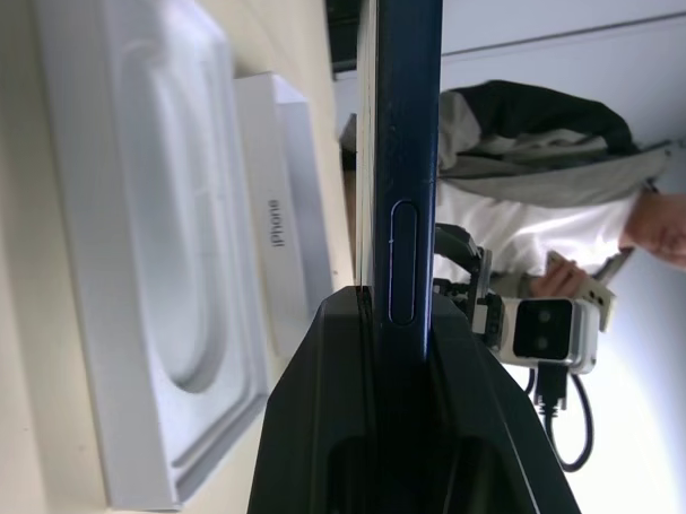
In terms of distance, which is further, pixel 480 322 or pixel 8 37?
pixel 480 322

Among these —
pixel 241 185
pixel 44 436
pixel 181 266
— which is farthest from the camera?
pixel 241 185

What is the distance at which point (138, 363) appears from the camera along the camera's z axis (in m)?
0.128

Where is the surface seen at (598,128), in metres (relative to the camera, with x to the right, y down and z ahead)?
(0.491, -0.248, 0.851)

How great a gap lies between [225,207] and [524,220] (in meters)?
0.785

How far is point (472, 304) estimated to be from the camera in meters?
0.302

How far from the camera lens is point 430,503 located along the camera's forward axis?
0.206 ft

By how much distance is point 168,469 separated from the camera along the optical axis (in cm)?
13.1

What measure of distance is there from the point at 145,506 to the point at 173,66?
0.177 metres

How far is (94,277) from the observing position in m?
0.127

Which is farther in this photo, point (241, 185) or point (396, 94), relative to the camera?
point (241, 185)

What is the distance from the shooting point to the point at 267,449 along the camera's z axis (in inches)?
2.30

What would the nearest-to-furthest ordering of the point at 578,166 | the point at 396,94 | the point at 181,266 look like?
the point at 396,94 < the point at 181,266 < the point at 578,166

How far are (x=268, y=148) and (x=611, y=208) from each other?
839mm

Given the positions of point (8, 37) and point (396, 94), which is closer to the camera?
point (396, 94)

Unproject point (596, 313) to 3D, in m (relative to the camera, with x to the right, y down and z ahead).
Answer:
(0.164, 0.037, 0.286)

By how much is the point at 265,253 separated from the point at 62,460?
195 mm

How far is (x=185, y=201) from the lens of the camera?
19.5cm

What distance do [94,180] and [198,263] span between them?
0.248 feet

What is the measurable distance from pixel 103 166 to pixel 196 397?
0.325 ft

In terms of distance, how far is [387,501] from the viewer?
0.218 feet

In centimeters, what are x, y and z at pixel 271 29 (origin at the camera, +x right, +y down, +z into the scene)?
(-6.2, -20.0, 39.0)

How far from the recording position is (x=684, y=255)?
87.8cm
